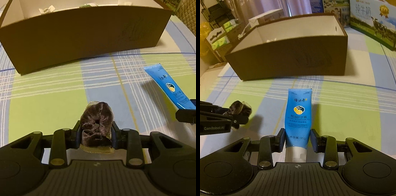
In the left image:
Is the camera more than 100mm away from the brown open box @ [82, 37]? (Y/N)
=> Y
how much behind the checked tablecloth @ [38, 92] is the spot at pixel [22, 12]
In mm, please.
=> About 77mm
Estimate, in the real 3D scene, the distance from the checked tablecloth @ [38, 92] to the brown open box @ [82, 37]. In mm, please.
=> About 130mm
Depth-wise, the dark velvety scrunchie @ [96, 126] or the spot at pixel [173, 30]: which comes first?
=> The dark velvety scrunchie @ [96, 126]
